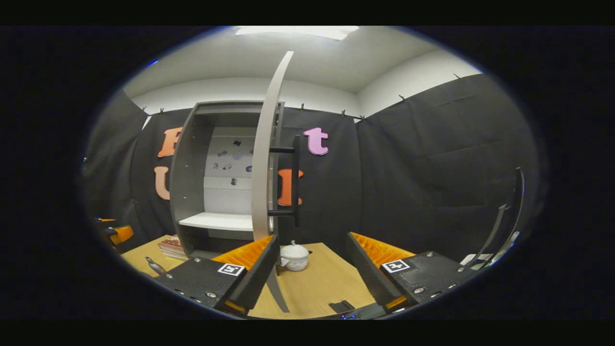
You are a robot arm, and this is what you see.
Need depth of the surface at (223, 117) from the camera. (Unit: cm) About 65.2 cm.
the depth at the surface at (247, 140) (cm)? About 86.9 cm from the camera.
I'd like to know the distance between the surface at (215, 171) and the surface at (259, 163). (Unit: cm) About 81.8 cm.
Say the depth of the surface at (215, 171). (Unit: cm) I'd say 78.0 cm.
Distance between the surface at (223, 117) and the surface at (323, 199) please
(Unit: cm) 101.0 cm or so.
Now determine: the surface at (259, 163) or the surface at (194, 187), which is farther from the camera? The surface at (194, 187) is further.
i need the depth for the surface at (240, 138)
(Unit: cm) 85.8 cm, roughly.
